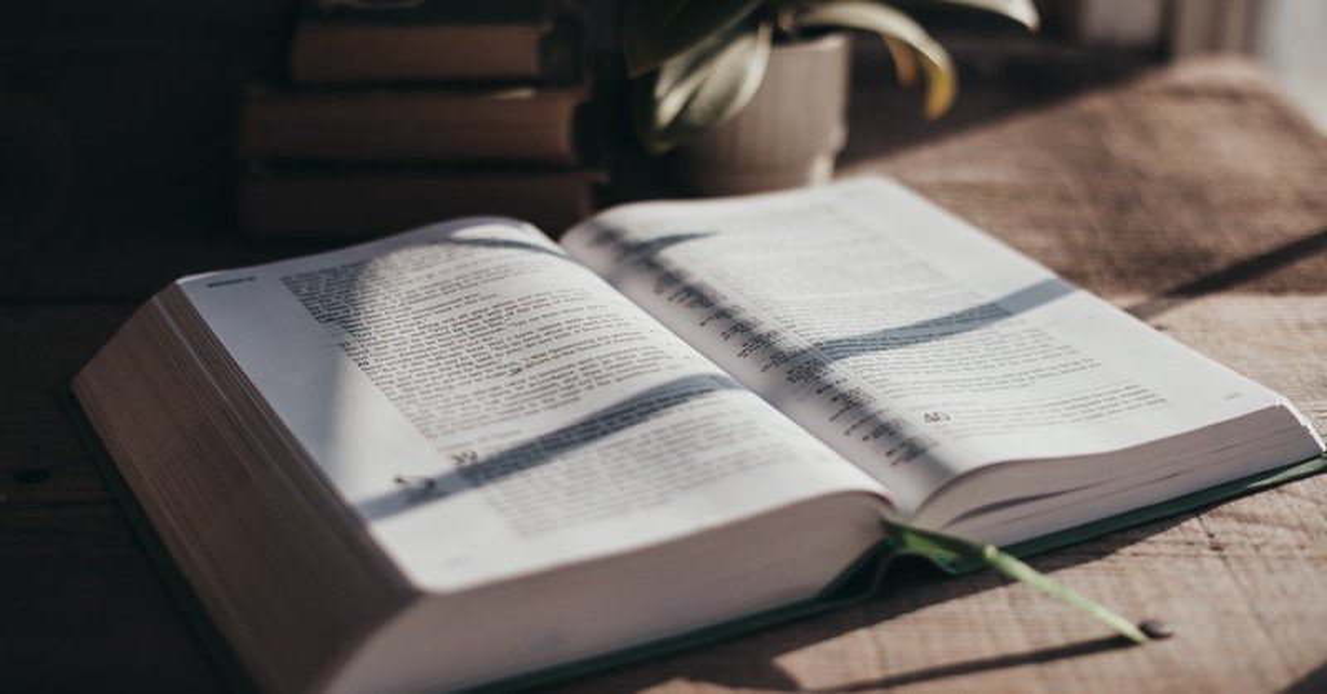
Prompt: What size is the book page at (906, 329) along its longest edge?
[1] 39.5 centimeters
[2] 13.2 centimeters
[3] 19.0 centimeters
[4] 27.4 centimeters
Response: 3

